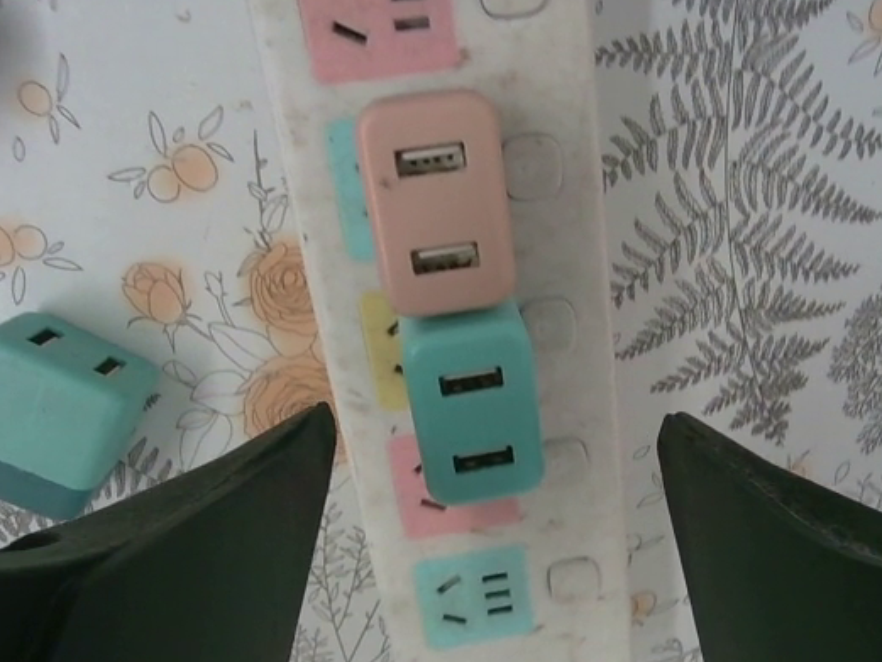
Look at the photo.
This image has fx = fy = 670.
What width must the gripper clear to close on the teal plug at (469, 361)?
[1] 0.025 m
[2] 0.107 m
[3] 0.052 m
[1]
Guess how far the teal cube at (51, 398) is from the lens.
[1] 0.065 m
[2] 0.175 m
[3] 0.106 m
[2]
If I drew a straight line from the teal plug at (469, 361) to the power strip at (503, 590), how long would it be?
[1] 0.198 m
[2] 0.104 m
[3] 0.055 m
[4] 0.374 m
[2]
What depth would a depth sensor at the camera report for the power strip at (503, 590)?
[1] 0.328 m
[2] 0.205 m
[2]
